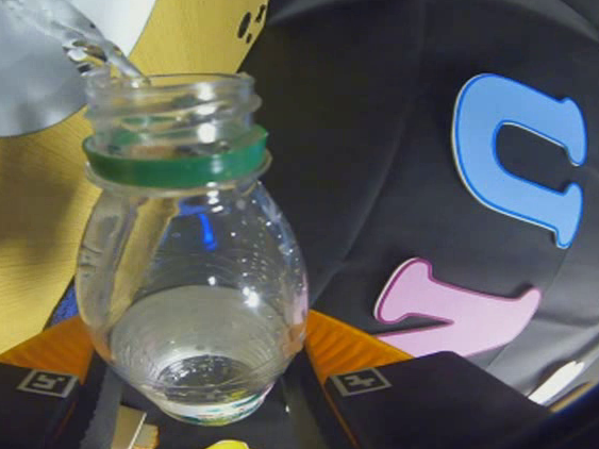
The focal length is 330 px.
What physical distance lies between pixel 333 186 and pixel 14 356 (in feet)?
1.30

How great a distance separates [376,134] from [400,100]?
8.5 cm

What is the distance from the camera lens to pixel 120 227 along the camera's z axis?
0.07 m

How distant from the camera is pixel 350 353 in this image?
0.10 metres

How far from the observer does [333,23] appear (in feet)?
1.58

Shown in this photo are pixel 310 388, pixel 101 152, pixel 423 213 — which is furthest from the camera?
pixel 423 213

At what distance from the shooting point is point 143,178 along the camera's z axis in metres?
0.06

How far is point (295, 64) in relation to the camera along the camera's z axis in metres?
0.46

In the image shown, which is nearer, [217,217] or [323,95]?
[217,217]

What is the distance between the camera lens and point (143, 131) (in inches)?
2.36

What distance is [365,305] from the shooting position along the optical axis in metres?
0.40

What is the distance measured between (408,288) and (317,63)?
402 millimetres

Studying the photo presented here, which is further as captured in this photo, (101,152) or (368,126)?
(368,126)

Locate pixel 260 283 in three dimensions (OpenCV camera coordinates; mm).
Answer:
(-10, 18, 83)

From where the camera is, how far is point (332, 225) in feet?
1.35

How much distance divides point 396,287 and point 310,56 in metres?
0.41

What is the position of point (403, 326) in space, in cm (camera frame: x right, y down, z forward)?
(15.0, 15.2, 38.9)

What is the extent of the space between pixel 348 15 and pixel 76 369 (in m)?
0.66

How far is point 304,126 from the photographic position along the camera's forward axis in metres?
0.44

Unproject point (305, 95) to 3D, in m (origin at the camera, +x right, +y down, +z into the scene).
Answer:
(0.020, -0.214, 0.447)

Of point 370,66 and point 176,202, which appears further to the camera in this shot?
point 370,66

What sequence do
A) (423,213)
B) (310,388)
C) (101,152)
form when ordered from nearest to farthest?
1. (101,152)
2. (310,388)
3. (423,213)

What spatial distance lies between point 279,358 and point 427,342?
377 mm
